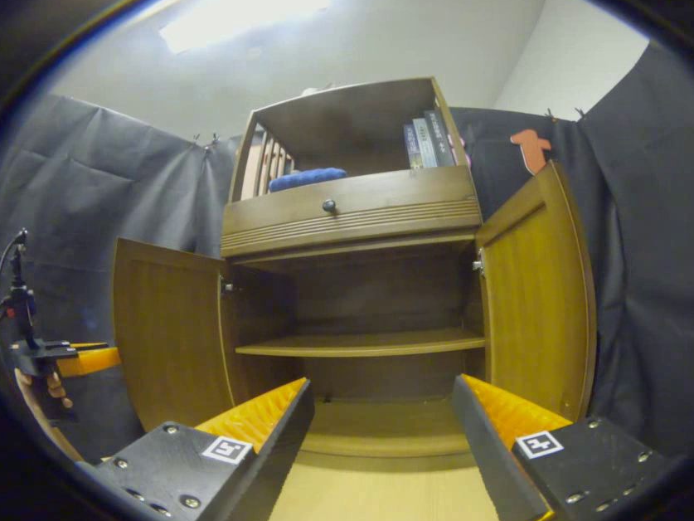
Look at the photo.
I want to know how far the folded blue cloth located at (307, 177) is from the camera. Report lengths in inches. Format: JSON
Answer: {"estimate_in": 23.2}
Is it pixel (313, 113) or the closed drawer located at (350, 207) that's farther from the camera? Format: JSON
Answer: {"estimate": "pixel (313, 113)"}
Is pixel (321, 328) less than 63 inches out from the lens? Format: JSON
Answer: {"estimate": true}
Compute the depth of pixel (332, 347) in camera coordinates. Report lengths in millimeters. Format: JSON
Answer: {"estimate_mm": 546}
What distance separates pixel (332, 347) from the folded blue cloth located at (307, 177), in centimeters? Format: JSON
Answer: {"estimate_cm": 43.4}
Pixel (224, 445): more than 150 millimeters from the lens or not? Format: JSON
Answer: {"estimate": false}
